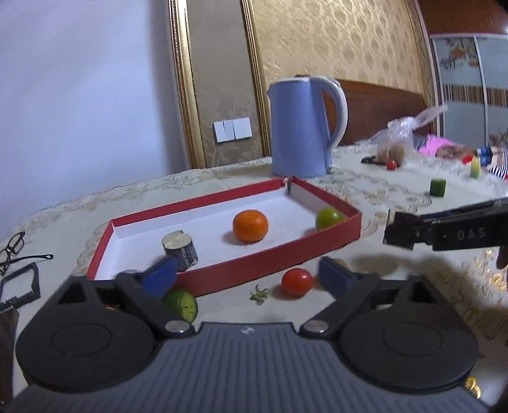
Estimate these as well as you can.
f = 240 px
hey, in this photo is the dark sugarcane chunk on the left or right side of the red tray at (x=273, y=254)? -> Left.
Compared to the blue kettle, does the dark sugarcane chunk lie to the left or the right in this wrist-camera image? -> Left.
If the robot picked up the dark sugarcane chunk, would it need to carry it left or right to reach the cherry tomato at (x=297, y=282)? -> Right.
